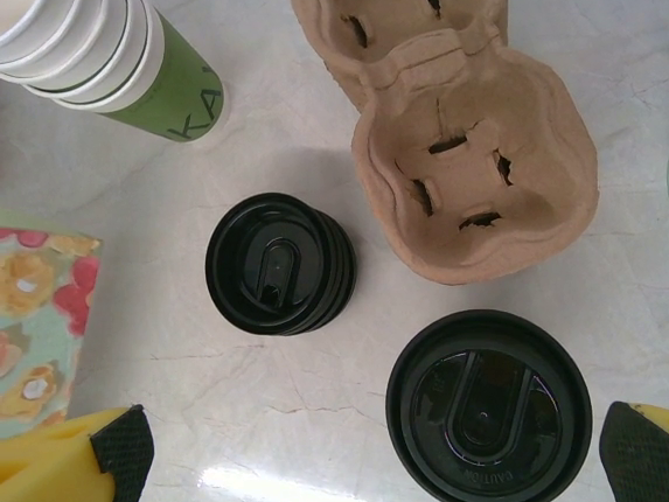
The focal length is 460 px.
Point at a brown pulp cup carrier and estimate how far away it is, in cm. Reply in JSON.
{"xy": [475, 153], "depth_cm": 25.8}
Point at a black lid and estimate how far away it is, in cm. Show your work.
Location: (488, 406)
Edge pixels: (387, 413), (591, 413)
Span in pixels = 591 - 387 = 204 px
Actual span ~ 8.7 cm
Distance = focal length * actual span / span in pixels = 460 * 8.7 / 204 = 19.6 cm
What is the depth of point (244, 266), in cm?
31.4
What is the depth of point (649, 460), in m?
0.078
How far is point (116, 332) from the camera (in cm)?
38.4
